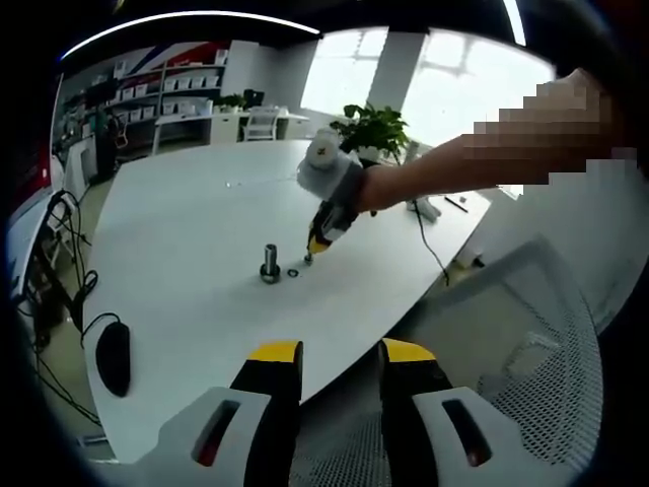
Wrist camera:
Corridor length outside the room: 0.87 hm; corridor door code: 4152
**Question:** How far into the scene is the spot at (x=253, y=296), counting from the camera? Tell me briefly.
**Answer:** Estimated at 0.324 meters.

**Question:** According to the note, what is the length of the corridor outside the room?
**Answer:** 0.87 hm

**Question:** nearer the camera? the spot at (x=339, y=71) or the stud at (x=270, y=264)
Answer in a sentence.
**Answer:** The stud at (x=270, y=264) is in front.

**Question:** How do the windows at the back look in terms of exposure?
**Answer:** Overexposed, bright white

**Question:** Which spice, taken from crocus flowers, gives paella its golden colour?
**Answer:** Saffron

**Question:** Judging by depth only, is the spot at (x=207, y=352) nearer to the viewer than the spot at (x=205, y=214)?
**Answer:** yes

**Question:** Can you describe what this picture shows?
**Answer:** A fisheye view past yellow-tipped gripper jaws shows a white table with small metal parts, a black mouse and a potted plant, while an arm reaches in with another gripper tool.

